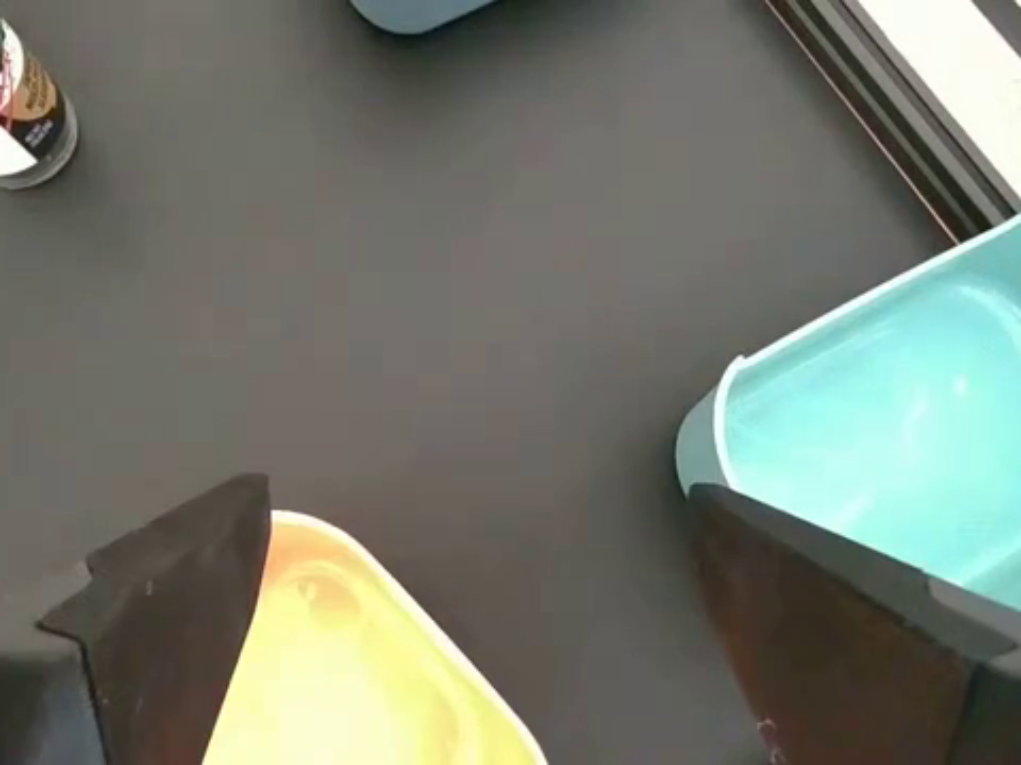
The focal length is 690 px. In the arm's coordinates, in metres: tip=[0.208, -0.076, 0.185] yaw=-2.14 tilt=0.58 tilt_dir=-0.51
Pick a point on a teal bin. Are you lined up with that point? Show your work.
Teal bin: pixel (900, 423)
Spot straight below the gripper: (459, 525)
Offset right in the picture ≈ 0.197 m
Offset up in the picture ≈ 0.044 m
Picture right, in the arm's axes = (cos(yaw), sin(yaw)) = (cos(-2.14), sin(-2.14)) = (-0.539, -0.842)
Picture up, in the arm's axes = (-sin(yaw), cos(yaw)) = (0.842, -0.539)
Move = offset right × picture right + offset up × picture up = 0.197 × (-0.539, -0.842) + 0.044 × (0.842, -0.539) = (-0.069, -0.190) m
New position = tip + move = (0.208, -0.076) + (-0.069, -0.190) = (0.139, -0.266) m
Length of the move = √((-0.069)² + (-0.190)²) = 0.202 m
Lined up (within 0.02 m)? 0.202 ≥ 0.02, so no
